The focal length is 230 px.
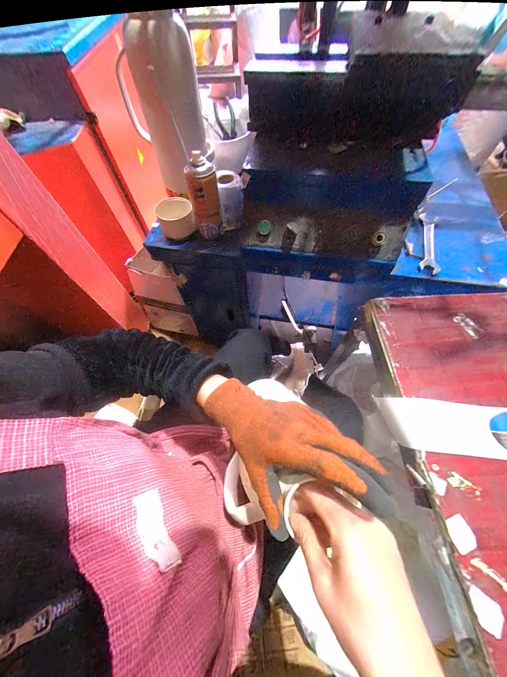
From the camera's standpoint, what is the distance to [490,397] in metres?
0.36

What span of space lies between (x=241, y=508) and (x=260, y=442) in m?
0.14

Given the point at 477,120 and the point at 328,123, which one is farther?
the point at 477,120

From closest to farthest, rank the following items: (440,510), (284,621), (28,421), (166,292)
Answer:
(28,421)
(440,510)
(284,621)
(166,292)

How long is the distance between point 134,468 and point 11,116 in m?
1.11

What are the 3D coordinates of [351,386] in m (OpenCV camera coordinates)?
(0.261, 0.128, 0.610)

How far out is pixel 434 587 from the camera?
0.38 m

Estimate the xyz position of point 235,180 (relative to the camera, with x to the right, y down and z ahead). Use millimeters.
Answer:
(-41, -354, 514)

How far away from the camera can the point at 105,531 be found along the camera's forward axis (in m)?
0.17

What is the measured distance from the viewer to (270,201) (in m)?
0.54

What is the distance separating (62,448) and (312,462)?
0.641ft

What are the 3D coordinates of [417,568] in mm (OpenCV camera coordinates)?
(299, 418, 417)

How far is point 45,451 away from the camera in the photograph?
0.566ft

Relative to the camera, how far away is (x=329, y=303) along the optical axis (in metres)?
1.04

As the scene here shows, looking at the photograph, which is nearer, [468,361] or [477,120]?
[468,361]

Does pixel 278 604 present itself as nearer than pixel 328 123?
No

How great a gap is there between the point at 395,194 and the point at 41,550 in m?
0.62

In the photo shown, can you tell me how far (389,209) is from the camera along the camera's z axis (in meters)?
0.44

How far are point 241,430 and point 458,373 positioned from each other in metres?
0.39

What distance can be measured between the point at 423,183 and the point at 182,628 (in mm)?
638

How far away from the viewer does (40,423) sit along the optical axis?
181mm

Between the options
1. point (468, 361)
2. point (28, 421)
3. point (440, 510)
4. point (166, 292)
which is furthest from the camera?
point (166, 292)

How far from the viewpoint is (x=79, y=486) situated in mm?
172
